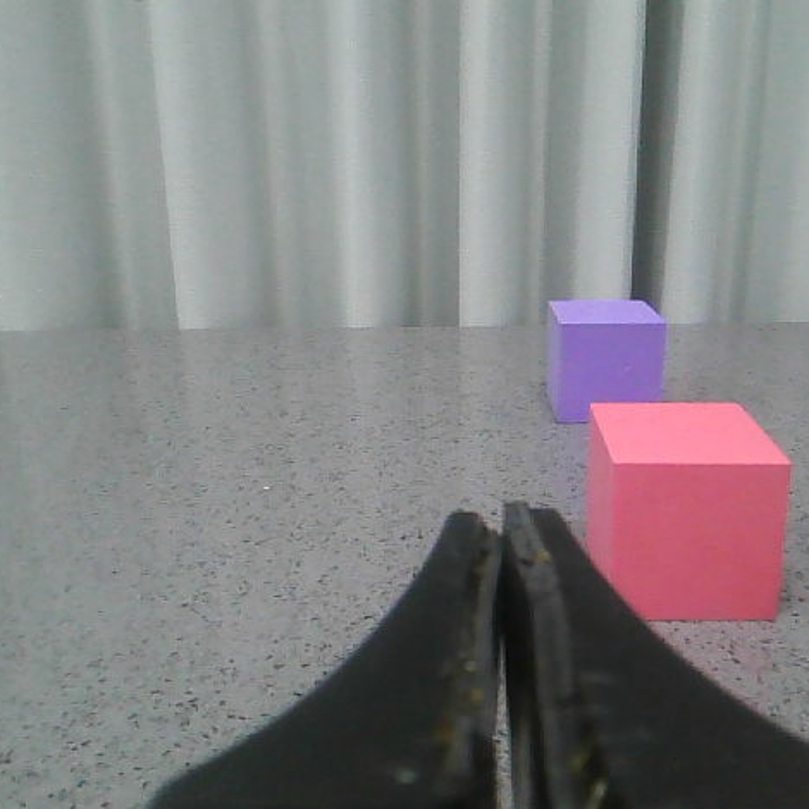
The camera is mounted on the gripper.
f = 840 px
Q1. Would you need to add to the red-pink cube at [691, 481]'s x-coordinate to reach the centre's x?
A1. no

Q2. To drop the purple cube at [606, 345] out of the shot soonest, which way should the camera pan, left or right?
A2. left

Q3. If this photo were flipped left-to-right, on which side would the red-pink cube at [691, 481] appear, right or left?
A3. left

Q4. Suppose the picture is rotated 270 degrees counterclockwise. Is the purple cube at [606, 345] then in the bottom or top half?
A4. bottom

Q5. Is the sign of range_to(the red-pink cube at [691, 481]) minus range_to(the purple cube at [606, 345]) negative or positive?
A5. negative

